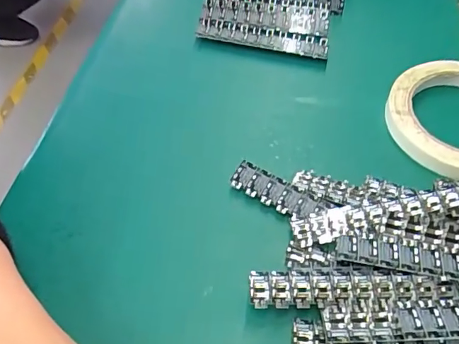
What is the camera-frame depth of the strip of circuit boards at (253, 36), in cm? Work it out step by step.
Opposite edges: (198, 27), (328, 49)
True size across the line of sight ≈ 10.9 cm
Size in the image = √((328 - 198)² + (49 - 27)²) = 132 px
Focal length ≈ 470 px
Distance = focal length × true size / size in the image = 470 × 10.9 / 132 = 38.8 cm
